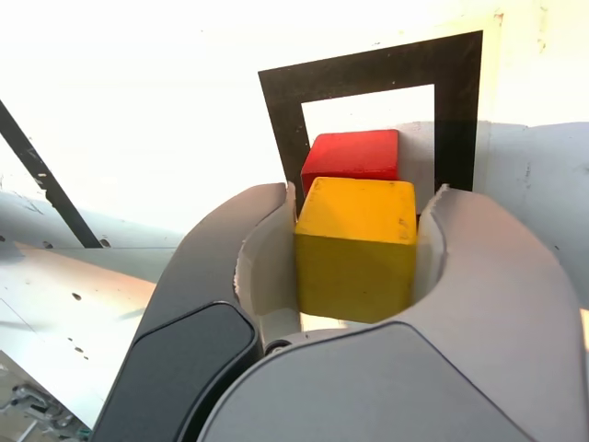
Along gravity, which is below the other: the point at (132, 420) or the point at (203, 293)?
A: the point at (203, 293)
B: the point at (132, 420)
A
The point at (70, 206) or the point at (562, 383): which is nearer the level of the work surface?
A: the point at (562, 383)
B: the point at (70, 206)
B
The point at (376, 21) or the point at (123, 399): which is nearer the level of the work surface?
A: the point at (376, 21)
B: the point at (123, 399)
A
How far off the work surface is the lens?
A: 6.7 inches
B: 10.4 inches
A
